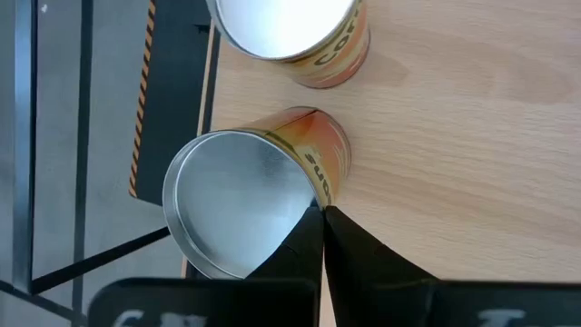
The distance from the camera to the surface at (292,205) is 13.0 centimeters.
The distance from the camera to the orange can seen at (263,190) is 13.2 centimeters.
The distance from the camera to the surface at (250,22) is 12.2 centimeters.
The distance from the camera to the surface at (408,193) is 20.4 centimeters.
The distance from the camera to the surface at (107,92) is 134.7 centimeters.
The distance from the camera to the surface at (122,221) is 140.3 centimeters.
The camera's distance to the surface at (277,134) comes out to 11.8 centimeters.
